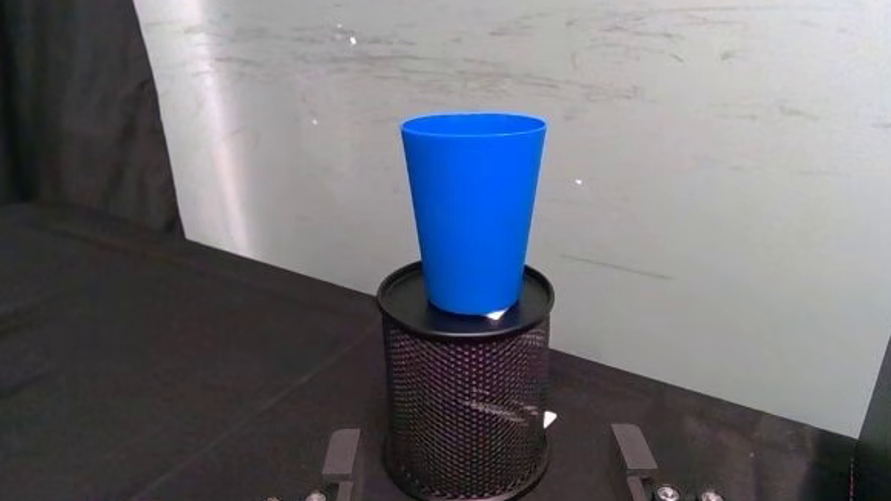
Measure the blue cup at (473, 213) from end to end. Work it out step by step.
Real size ≈ 9.6 cm
Opposite edges: (473, 114), (473, 314)
Size in the image = 314 - 114 = 200 px
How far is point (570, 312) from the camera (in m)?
0.721
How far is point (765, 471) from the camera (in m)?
0.306
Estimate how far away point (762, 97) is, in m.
0.530
